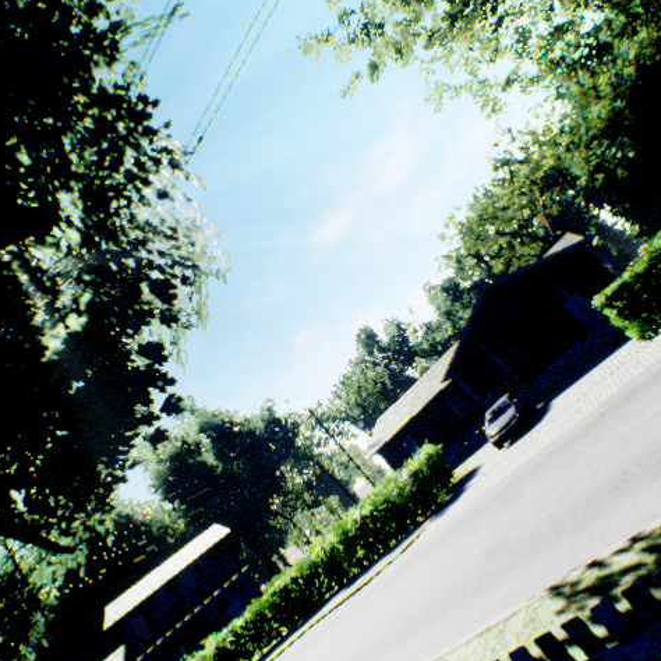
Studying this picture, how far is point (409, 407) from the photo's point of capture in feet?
113

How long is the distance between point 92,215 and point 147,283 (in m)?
7.03

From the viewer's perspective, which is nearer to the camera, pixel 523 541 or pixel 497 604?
pixel 497 604

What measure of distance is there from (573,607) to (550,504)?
4.28 m

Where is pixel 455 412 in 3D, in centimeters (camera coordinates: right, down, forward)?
(906, 607, 3209)

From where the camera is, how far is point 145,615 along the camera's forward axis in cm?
3416

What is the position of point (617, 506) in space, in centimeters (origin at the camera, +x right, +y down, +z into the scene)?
(427, 265, 648)

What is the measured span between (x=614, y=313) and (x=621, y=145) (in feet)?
134

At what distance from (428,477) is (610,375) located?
951 cm

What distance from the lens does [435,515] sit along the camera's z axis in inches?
702

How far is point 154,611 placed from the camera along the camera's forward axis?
34.4 meters

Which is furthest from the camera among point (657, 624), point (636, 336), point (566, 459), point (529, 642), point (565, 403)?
point (565, 403)

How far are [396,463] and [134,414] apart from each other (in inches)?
1022

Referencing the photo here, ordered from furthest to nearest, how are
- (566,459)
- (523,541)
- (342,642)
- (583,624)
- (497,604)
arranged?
1. (342,642)
2. (566,459)
3. (523,541)
4. (497,604)
5. (583,624)

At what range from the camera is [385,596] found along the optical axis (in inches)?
493

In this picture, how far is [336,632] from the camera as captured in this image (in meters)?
13.3

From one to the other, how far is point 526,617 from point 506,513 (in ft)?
17.8

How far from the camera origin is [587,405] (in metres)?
14.0

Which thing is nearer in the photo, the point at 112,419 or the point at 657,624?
the point at 657,624

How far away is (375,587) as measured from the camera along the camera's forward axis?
1465 cm

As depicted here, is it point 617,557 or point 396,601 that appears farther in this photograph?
point 396,601

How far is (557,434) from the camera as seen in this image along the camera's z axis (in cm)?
1377

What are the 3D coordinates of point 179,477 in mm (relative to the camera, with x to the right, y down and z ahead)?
(-24518, 24081, 70475)
